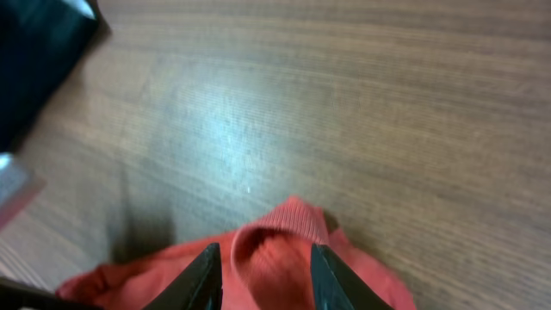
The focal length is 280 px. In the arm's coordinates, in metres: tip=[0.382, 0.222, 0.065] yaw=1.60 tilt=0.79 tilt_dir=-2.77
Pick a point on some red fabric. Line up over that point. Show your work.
Red fabric: at (119, 284)
Spot straight below the gripper: (315, 250)
Error right in the image ≈ -0.136 m
Error up in the image ≈ -0.025 m
Image right, in the arm's axes = (cos(yaw), sin(yaw)) = (cos(1.60), sin(1.60)) = (-0.029, 1.000)
Image up, in the arm's axes = (-sin(yaw), cos(yaw)) = (-1.000, -0.029)
Move = error right × image right + error up × image up = -0.136 × (-0.029, 1.000) + (-0.025) × (-1.000, -0.029) = (0.029, -0.135) m
New position = tip + move = (0.382, 0.222) + (0.029, -0.135) = (0.411, 0.087) m
Length of the move = √(0.029² + (-0.135)²) = 0.138 m
Lined up to begin with (within 0.02 m)? 0.138 ≥ 0.02, so no
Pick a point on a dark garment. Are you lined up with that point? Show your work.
Dark garment: at (46, 30)
Spot straight below the gripper: (315, 250)
Error right in the image ≈ -0.259 m
Error up in the image ≈ 0.206 m
Image right, in the arm's axes = (cos(yaw), sin(yaw)) = (cos(1.60), sin(1.60)) = (-0.029, 1.000)
Image up, in the arm's axes = (-sin(yaw), cos(yaw)) = (-1.000, -0.029)
Move = error right × image right + error up × image up = -0.259 × (-0.029, 1.000) + 0.206 × (-1.000, -0.029) = (-0.198, -0.265) m
New position = tip + move = (0.382, 0.222) + (-0.198, -0.265) = (0.184, -0.043) m
Length of the move = √((-0.198)² + (-0.265)²) = 0.331 m
Lined up (within 0.02 m)? 0.331 ≥ 0.02, so no
